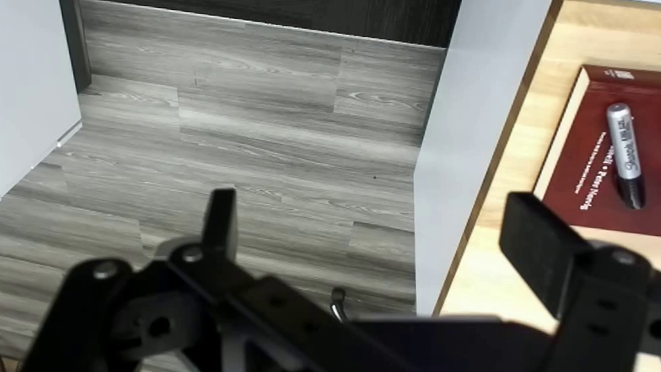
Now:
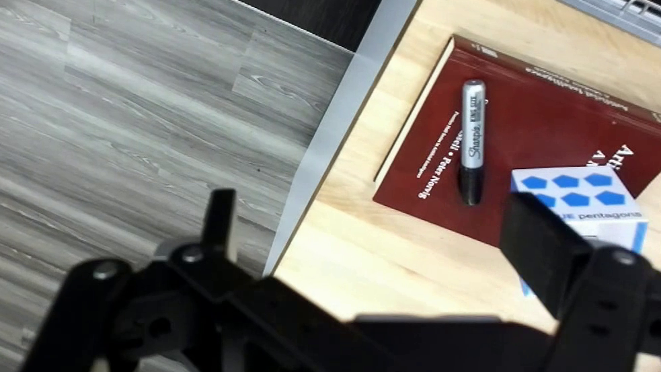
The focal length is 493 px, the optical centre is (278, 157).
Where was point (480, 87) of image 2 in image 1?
[625, 111]
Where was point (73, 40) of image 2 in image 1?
[182, 104]
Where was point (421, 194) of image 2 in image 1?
[582, 206]
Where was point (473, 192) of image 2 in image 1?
[636, 197]
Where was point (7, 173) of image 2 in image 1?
[150, 230]
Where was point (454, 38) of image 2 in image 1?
[585, 68]
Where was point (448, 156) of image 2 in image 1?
[602, 170]
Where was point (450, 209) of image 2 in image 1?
[615, 214]
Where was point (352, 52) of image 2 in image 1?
[444, 48]
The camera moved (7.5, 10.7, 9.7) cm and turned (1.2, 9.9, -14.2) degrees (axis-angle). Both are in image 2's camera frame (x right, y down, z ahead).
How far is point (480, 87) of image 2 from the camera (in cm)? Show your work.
Same point in image 1: (625, 111)
Lens distortion: small
With the camera's turn undone = (625, 111) rotated by (-1.2, -9.9, 14.2) degrees = (510, 194)
Parallax in y = 194 − 87 = 107 px
Pixels from centre = 194 − 157 = 37 px
Depth = (focal length × move down − pixels from centre × move ahead) ÷ parallax = (493 × 10.7 − 37 × 9.7) ÷ 107 = (5275.1 − 358.9) ÷ 107 = 4916.2 ÷ 107 = 45.9 cm
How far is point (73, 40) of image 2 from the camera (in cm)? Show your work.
Same point in image 1: (182, 104)
Lens distortion: small
With the camera's turn undone = (182, 104) rotated by (-1.2, -9.9, 14.2) degrees = (107, 78)
Parallax in y = 78 − 40 = 38 px
Pixels from centre = 78 − 157 = -79 px
Depth = (focal length × move down − pixels from centre × move ahead) ÷ parallax = (493 × 10.7 − (-79) × 9.7) ÷ 38 = (5275.1 − (-766.3)) ÷ 38 = 6041.4 ÷ 38 = 159.0 cm
